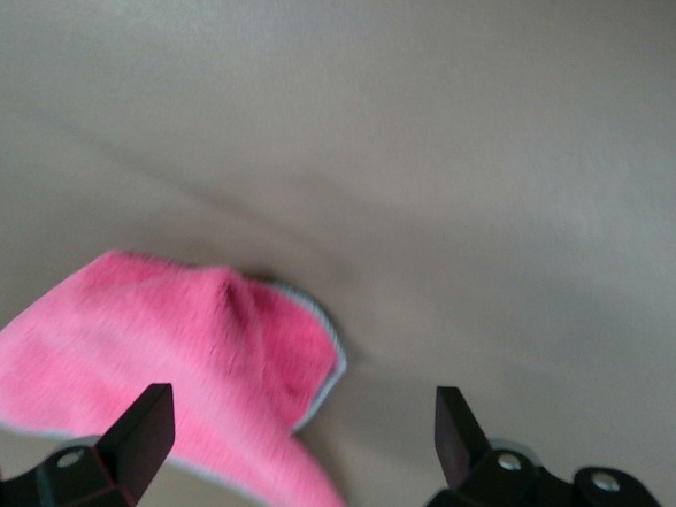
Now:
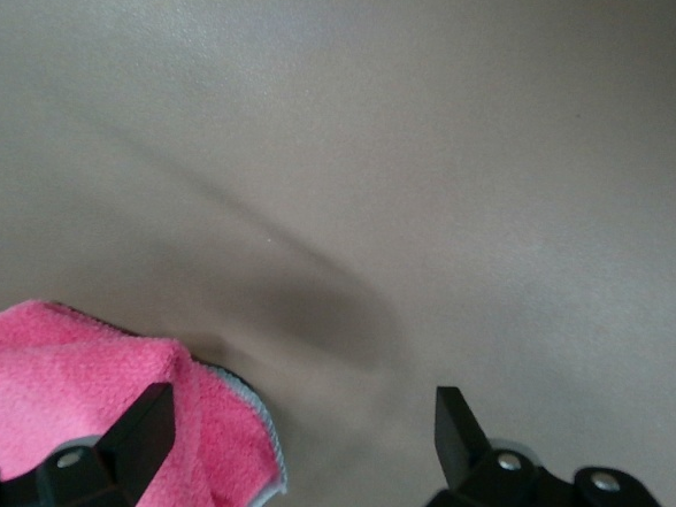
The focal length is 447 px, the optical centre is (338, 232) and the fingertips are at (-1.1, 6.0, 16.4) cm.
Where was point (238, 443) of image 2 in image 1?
[300, 341]
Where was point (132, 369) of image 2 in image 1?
[193, 296]
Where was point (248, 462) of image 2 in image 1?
[311, 356]
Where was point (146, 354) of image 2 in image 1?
[203, 283]
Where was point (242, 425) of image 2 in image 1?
[300, 326]
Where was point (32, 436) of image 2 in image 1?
[133, 356]
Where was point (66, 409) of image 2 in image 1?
[149, 333]
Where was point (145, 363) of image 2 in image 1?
[202, 290]
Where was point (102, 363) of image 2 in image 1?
[172, 294]
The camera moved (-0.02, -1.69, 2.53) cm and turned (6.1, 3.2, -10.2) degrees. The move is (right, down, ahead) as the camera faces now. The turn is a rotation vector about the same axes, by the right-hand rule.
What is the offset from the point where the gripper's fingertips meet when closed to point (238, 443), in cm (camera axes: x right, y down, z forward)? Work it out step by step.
Same point in image 1: (300, 341)
Lens distortion: small
Corrected for the turn = (300, 341) rotated by (-6.1, -3.2, 10.2) degrees = (249, 383)
Parallax in y = 383 − 443 = -60 px
Pixels from centre = 383 − 232 = 151 px
Depth = (focal length × move down − pixels from centre × move ahead) ÷ parallax = (447 × (-1.69) − 151 × 2.53) ÷ (-60) = (-755.43 − 382.03) ÷ (-60) = -1137.46 ÷ (-60) = 19.0 cm
Right of the camera = (x − centre x) × depth ÷ focal length = (238 − 338) × 19.0 ÷ 447 = -4.3 cm
Down from the camera = (y − centre y) × depth ÷ focal length = (443 − 232) × 19.0 ÷ 447 = 9.0 cm
From the fingertips = (right, down, depth) − fingertips = (-4.3, 9.0, 19.0) − (-1.1, 6.0, 16.4) = (-3.2, 3.0, 2.6) cm
Between the fingers? no
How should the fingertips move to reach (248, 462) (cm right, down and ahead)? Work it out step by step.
Same point in image 1: (311, 356)
Lens distortion: small
Corrected for the turn = (311, 356) rotated by (-6.1, -3.2, 10.2) degrees = (258, 400)
Parallax in y = 400 − 462 = -62 px
Pixels from centre = 400 − 232 = 168 px
Depth = (focal length × move down − pixels from centre × move ahead) ÷ parallax = (447 × (-1.69) − 168 × 2.53) ÷ (-62) = (-755.43 − 425.04) ÷ (-62) = -1180.47 ÷ (-62) = 19.0 cm
Right of the camera = (x − centre x) × depth ÷ focal length = (248 − 338) × 19.0 ÷ 447 = -3.8 cm
Down from the camera = (y − centre y) × depth ÷ focal length = (462 − 232) × 19.0 ÷ 447 = 9.8 cm
From the fingertips = (right, down, depth) − fingertips = (-3.8, 9.8, 19.0) − (-1.1, 6.0, 16.4) = (-2.7, 3.8, 2.6) cm
Between the fingers? no
